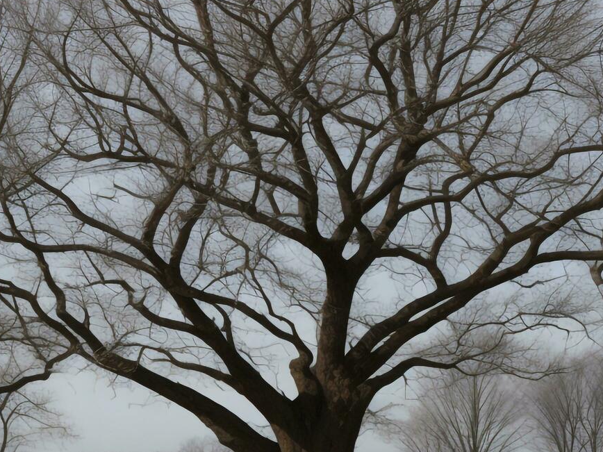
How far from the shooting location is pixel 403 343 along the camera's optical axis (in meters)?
15.1

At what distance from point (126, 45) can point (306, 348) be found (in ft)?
19.4

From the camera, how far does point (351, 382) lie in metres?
14.9

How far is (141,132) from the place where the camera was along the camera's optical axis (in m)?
13.5

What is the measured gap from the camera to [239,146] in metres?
13.1

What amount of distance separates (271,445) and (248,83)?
6.53m

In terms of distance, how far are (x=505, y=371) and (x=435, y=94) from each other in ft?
17.4

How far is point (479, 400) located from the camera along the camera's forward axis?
36.9 m

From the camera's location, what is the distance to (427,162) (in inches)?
540

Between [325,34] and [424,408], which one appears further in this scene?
[424,408]

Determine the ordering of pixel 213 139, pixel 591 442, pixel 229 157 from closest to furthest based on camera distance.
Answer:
pixel 213 139 → pixel 229 157 → pixel 591 442

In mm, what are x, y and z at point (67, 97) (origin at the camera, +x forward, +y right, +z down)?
(14152, -3795, -2081)

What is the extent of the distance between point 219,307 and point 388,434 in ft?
48.8

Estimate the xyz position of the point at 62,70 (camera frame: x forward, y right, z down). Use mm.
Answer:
(13480, -3678, -2399)

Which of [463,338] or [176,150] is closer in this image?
[176,150]

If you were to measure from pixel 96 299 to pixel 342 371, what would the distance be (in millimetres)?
4708

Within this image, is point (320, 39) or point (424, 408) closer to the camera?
point (320, 39)

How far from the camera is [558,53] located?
13397 millimetres

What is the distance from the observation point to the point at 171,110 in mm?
13696

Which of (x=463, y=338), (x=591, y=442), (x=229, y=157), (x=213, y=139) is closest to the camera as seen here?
(x=213, y=139)

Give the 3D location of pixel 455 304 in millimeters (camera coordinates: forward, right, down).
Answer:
(15113, 2681, 1368)

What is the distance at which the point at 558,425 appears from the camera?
129ft

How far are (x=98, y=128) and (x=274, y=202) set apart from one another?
156 inches
